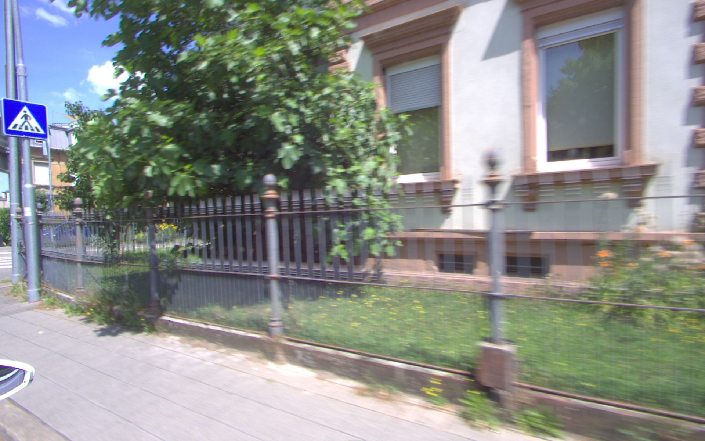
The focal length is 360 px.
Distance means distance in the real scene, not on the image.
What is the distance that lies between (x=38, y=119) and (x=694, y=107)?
990 cm

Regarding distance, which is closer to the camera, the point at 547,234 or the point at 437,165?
the point at 547,234

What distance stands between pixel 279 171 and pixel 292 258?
2.53m

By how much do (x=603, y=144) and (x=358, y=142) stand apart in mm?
3370

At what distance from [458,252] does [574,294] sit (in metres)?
1.65

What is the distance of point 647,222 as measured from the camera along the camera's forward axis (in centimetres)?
396

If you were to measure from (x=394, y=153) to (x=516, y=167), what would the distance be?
2.09 metres

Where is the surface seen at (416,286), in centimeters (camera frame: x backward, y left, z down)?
(-601, -105, 94)

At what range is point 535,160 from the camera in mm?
5097

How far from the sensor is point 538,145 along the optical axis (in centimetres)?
511

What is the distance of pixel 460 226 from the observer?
5.65 m

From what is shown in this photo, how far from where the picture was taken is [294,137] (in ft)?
14.3

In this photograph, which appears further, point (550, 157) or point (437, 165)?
point (437, 165)

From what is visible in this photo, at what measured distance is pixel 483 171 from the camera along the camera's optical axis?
549 centimetres

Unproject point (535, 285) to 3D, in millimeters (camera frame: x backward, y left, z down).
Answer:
(-5112, -2592, 795)

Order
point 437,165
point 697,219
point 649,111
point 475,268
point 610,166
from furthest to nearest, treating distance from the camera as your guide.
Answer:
1. point 437,165
2. point 475,268
3. point 610,166
4. point 649,111
5. point 697,219

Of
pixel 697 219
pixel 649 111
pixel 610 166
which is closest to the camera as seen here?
pixel 697 219

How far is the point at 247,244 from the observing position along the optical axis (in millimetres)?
7935

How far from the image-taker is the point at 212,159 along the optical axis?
443 centimetres

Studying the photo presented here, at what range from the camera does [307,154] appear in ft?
14.0

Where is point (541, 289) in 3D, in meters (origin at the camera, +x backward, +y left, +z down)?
(-5.02, -2.63, 0.84)

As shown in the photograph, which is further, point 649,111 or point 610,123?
point 610,123

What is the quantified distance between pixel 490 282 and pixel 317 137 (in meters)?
3.27
